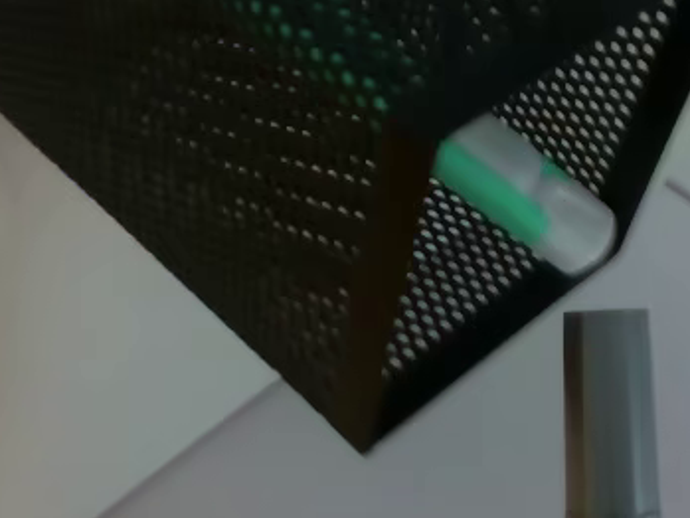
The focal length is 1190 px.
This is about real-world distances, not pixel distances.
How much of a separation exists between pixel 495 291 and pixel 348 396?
0.04 m

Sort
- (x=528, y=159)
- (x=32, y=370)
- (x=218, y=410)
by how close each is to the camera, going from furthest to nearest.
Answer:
(x=218, y=410)
(x=32, y=370)
(x=528, y=159)

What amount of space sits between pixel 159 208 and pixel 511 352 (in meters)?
0.26

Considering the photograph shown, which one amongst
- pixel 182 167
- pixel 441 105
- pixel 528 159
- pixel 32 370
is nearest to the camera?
pixel 441 105

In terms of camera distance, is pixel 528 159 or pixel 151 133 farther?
pixel 528 159

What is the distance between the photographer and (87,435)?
351 mm

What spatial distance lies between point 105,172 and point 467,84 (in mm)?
84

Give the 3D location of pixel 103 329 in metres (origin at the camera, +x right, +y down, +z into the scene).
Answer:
(-0.065, 0.019, 0.322)

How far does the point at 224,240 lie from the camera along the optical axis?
190mm

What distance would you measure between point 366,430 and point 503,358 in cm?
25.9

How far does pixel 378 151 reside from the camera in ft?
0.49

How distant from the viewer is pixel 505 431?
1.381 ft

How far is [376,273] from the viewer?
0.16 meters

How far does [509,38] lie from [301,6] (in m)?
0.03

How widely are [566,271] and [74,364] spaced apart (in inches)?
6.05

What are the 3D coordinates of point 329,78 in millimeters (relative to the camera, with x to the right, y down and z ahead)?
(-2, -23, 151)

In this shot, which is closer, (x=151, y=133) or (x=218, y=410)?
(x=151, y=133)

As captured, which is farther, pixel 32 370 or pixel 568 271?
pixel 32 370

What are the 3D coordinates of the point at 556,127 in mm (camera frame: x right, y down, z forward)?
(39, -24, 221)

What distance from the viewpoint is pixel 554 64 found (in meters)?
0.15

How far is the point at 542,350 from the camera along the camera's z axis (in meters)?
0.44

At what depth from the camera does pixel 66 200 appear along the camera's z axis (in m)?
0.28

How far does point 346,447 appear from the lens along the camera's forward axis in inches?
16.32
